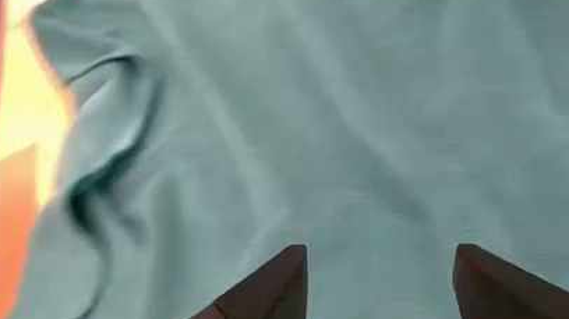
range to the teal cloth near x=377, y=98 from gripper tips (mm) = 143
